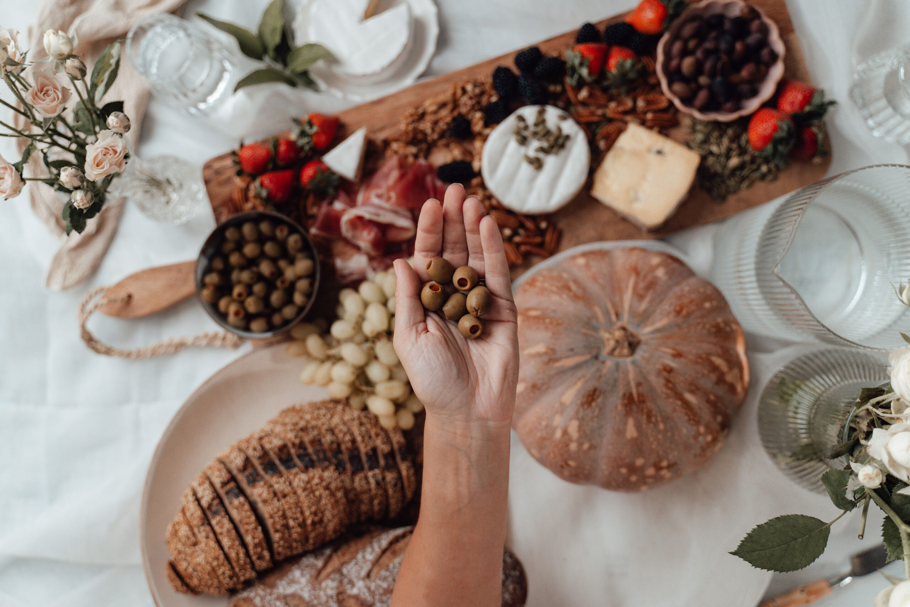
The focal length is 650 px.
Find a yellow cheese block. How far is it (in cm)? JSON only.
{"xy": [645, 176], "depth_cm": 63.5}
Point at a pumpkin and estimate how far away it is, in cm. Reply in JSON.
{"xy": [625, 368], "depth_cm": 54.4}
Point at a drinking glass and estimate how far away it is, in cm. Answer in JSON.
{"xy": [813, 409], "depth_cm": 53.1}
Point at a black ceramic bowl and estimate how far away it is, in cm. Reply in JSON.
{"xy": [217, 251], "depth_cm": 64.0}
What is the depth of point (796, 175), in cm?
64.6
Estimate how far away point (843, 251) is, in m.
0.57
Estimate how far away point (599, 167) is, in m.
0.65
